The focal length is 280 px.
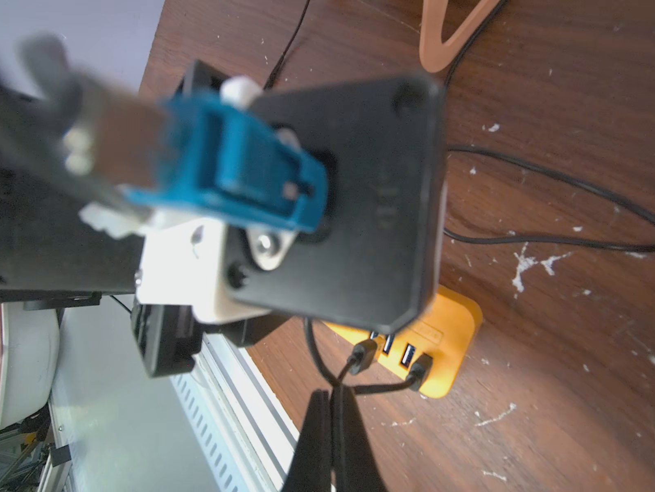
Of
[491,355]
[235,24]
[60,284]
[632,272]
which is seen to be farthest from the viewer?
[235,24]

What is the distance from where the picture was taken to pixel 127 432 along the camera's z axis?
0.395 meters

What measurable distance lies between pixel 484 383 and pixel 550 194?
0.100m

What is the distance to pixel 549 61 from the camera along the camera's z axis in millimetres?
148

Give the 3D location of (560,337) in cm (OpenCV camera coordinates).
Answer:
(11.3, 4.2, 13.9)

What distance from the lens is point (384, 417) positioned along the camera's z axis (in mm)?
186

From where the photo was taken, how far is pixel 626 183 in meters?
0.130

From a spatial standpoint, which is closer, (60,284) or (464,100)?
(60,284)

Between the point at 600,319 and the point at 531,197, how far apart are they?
61 mm

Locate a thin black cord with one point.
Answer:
(383, 388)

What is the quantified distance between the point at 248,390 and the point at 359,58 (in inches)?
11.33

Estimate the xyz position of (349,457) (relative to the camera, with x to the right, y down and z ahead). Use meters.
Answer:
(0.005, 0.046, 0.064)

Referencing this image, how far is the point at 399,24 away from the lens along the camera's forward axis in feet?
0.639

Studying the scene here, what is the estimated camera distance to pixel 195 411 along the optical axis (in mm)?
304

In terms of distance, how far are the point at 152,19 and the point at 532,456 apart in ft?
2.125

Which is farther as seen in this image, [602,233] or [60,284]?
[602,233]

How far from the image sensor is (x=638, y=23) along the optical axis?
0.131m

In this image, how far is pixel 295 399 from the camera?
229mm
